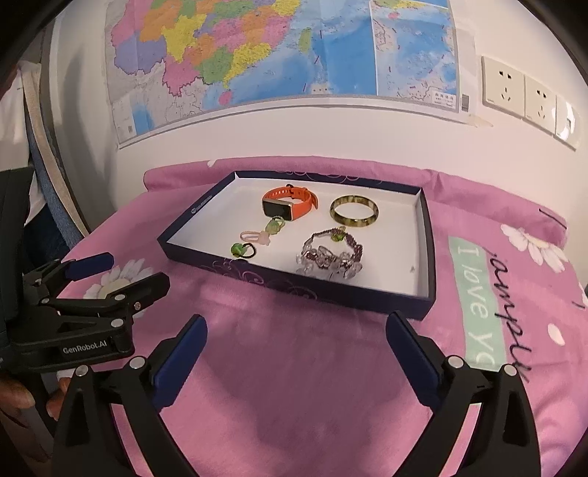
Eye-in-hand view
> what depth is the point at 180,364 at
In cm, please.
7.4 cm.
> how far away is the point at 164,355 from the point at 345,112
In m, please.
0.378 m.
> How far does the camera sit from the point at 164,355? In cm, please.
6.9 cm.
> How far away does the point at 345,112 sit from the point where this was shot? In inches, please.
12.0 in.
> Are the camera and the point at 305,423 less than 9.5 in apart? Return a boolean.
True
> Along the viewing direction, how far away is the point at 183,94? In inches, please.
14.1 in.
